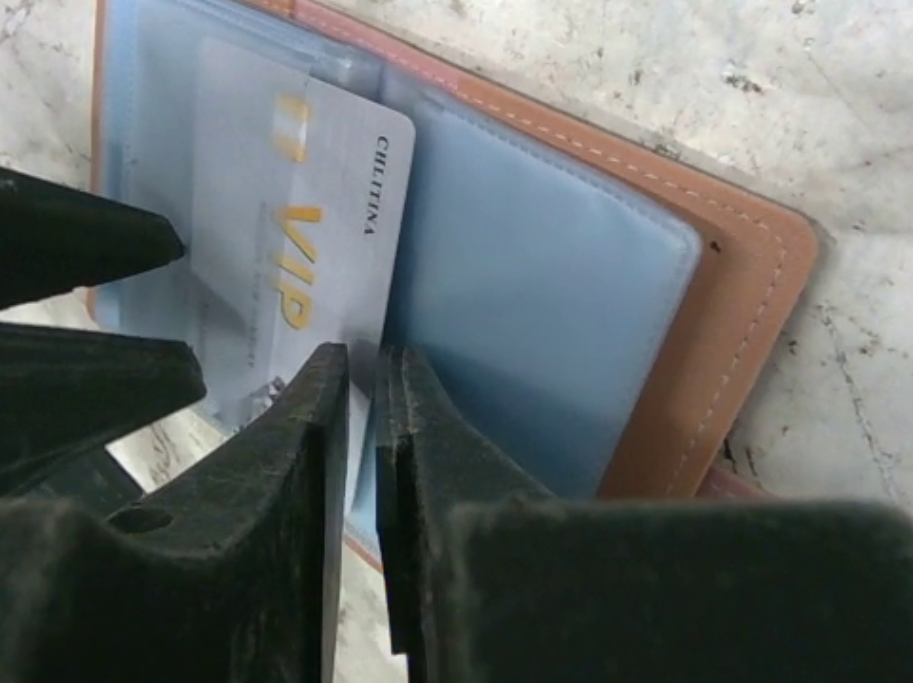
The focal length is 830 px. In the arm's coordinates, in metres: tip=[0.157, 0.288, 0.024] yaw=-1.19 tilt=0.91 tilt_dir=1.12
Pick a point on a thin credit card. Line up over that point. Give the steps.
Thin credit card: at (300, 148)
Spot straight below the gripper: (375, 357)
Offset right in the picture ~ -0.014 m
Offset up in the picture ~ 0.037 m
Picture right, in the arm's axes = (cos(yaw), sin(yaw)) = (cos(-1.19), sin(-1.19)) = (0.372, -0.928)
Picture up, in the arm's axes = (-sin(yaw), cos(yaw)) = (0.928, 0.372)
Move = offset right * picture right + offset up * picture up = -0.014 * (0.372, -0.928) + 0.037 * (0.928, 0.372) = (0.029, 0.027) m
Target = tip + move = (0.157, 0.288) + (0.029, 0.027) = (0.186, 0.315) m
Distance to move = sqrt(0.029**2 + 0.027**2) = 0.040 m
Already lined up (within 0.02 m)? 0.040 >= 0.02, so no
